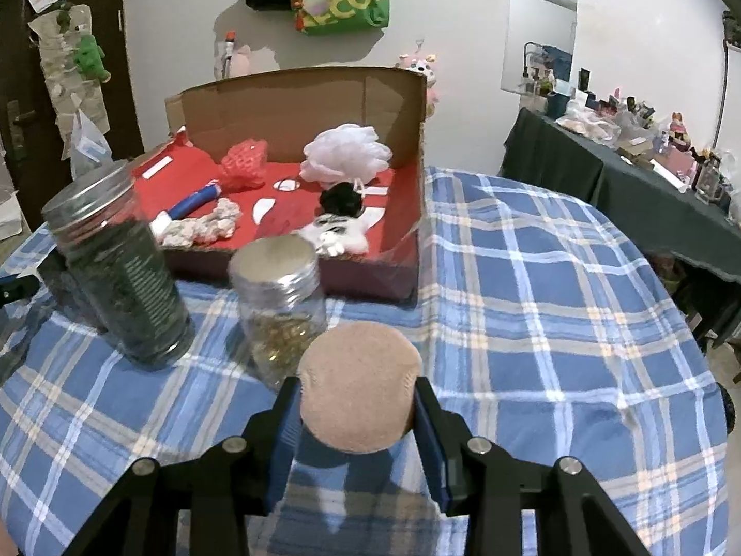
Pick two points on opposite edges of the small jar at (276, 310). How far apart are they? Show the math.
Actual span: about 4.2 cm
Edges: (240, 320), (325, 298)
Apparent span = sqrt((325 - 240)^2 + (320 - 298)^2) = 88 px
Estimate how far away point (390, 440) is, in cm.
10.2
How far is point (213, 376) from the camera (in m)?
0.179
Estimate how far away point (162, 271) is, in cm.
16.2
